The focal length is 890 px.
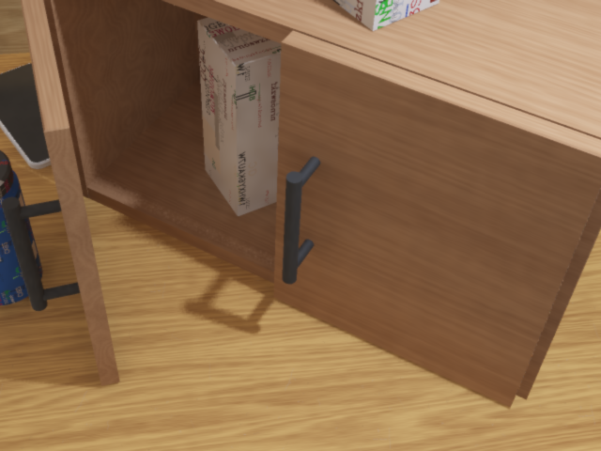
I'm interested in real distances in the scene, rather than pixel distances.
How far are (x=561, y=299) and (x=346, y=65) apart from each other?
8.43 inches

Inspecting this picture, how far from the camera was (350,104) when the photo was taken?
55.4cm

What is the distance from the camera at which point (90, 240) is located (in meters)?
0.556

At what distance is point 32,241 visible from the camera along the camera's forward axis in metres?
0.704

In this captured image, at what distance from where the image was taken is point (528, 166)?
518mm

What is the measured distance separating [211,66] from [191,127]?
6.27 inches

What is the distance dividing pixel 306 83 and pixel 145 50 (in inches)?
11.16

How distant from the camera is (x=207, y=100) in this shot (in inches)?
29.29

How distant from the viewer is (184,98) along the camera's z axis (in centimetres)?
88.6

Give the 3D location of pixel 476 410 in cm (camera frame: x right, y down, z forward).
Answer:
(13.3, 13.9, 67.5)

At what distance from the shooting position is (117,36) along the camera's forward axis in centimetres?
74.9

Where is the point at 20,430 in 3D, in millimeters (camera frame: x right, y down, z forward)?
(-204, 150, 647)

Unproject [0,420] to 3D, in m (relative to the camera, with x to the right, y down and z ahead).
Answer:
(-0.221, 0.143, 0.652)

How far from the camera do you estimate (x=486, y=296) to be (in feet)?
1.992

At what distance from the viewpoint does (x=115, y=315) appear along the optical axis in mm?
721

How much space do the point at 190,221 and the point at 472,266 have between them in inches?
10.97

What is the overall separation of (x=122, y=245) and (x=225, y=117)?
15.0 cm

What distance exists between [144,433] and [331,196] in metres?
0.222
